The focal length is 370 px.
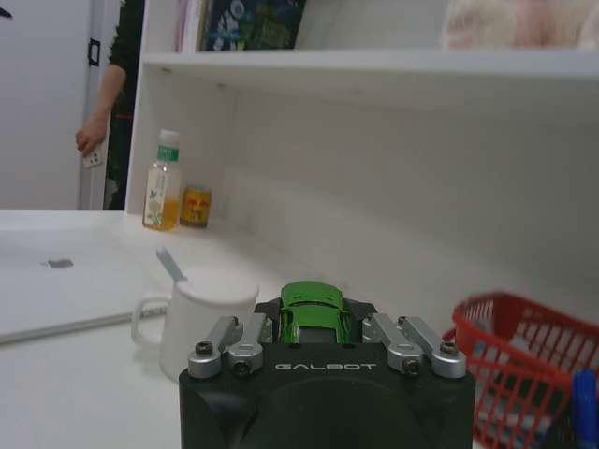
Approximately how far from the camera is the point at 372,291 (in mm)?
641

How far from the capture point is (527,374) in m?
0.306

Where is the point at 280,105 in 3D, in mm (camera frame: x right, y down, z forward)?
(-32, -269, 805)

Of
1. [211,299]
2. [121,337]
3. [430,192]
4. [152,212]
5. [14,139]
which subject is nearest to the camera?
[211,299]

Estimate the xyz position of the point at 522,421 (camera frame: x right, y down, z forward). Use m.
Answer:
(0.204, 0.173, 0.325)

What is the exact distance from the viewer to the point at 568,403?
10.64 inches

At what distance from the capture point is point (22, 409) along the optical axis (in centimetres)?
29.0

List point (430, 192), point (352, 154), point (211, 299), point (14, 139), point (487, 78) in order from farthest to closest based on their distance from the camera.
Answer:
1. point (14, 139)
2. point (352, 154)
3. point (430, 192)
4. point (211, 299)
5. point (487, 78)

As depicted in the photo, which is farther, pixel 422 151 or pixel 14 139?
pixel 14 139

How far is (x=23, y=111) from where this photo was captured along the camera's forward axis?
1.705 meters

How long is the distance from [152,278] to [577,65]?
1.714ft

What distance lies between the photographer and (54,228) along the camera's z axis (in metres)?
0.656

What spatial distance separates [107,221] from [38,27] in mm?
1478

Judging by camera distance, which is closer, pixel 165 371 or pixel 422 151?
pixel 165 371

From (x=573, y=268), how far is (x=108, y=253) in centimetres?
64.6

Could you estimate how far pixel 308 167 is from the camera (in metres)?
0.747

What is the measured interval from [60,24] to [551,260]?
2113 mm

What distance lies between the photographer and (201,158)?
911mm

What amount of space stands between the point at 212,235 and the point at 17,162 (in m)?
1.517

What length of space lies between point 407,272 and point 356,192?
0.557 ft

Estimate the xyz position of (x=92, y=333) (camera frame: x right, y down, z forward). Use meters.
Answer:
(-0.221, 0.116, 0.397)

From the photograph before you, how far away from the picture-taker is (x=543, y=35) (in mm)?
324

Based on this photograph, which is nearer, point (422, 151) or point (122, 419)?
point (122, 419)
